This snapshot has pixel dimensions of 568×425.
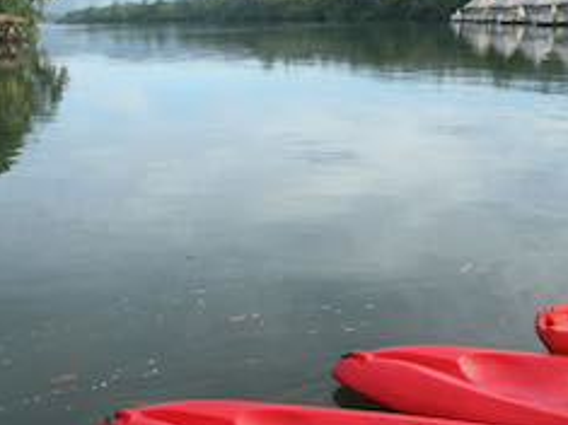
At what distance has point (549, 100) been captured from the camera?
22359 millimetres

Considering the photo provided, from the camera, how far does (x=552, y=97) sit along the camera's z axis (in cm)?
2288

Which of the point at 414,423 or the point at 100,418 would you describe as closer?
the point at 414,423

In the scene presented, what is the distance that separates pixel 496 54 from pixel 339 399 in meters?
37.6

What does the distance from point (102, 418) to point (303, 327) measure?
2.18 metres

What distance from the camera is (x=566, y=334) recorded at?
5.81 meters

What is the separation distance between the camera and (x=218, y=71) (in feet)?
112

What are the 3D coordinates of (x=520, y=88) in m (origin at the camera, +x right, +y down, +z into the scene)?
(7.89, -4.16, 25.41)

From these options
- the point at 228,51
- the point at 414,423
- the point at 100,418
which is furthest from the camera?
the point at 228,51

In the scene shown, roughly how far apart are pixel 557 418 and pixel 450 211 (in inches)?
251

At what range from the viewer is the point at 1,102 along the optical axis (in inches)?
916

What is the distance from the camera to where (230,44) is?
2208 inches

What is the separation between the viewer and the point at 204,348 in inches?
262

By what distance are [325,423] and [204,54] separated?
43321mm

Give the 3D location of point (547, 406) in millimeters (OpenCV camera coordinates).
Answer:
(1676, 1239, 4859)

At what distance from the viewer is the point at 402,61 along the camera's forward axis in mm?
37789

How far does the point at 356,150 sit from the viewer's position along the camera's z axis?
15.2m

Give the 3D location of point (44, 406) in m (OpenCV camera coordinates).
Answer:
(-1.84, 1.50, 5.76)

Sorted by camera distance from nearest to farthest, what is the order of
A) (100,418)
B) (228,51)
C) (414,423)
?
(414,423) → (100,418) → (228,51)

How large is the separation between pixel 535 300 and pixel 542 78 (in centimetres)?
2244

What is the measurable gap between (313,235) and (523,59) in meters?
30.3
